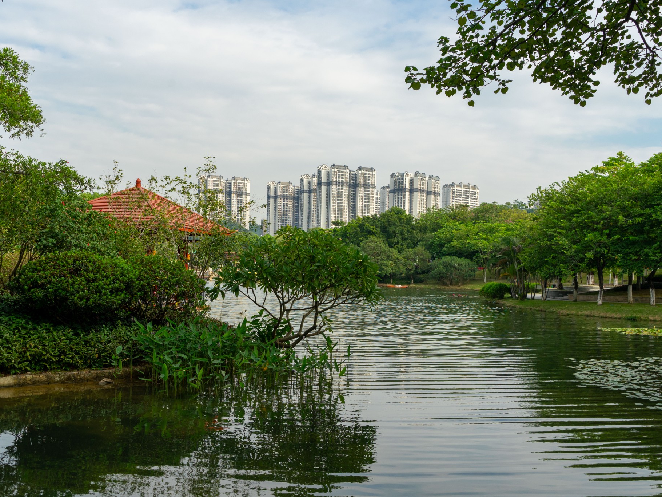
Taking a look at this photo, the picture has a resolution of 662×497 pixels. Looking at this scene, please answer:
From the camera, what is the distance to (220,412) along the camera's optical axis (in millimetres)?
8034

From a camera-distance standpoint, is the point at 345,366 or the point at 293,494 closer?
the point at 293,494

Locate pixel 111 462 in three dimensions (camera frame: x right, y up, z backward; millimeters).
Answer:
(-2376, -2315, -5710)

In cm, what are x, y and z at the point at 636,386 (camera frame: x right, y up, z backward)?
(608, -275, -1046)

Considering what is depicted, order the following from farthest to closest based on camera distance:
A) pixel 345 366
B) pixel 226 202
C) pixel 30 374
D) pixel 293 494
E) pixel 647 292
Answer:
1. pixel 647 292
2. pixel 226 202
3. pixel 345 366
4. pixel 30 374
5. pixel 293 494

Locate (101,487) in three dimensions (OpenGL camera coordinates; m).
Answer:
(-2.19, -2.28, -5.05)

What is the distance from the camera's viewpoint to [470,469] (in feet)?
19.2

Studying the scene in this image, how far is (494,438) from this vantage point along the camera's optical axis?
277 inches

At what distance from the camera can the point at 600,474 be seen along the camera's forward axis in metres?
5.70

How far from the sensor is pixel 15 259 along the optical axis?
18.5 meters

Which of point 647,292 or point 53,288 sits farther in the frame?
point 647,292

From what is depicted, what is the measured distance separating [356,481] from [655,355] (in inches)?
504

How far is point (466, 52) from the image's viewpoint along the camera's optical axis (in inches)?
291

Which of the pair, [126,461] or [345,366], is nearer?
[126,461]

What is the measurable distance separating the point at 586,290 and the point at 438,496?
43.7m

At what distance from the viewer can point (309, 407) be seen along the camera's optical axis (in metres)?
8.49

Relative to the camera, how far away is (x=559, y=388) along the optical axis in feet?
34.2

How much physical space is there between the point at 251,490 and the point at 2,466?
107 inches

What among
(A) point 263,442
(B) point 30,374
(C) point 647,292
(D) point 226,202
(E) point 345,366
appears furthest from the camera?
(C) point 647,292

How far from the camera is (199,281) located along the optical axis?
37.9 ft

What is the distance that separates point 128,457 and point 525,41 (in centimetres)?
756

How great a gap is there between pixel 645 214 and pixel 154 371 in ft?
103

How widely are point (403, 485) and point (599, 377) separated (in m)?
8.15
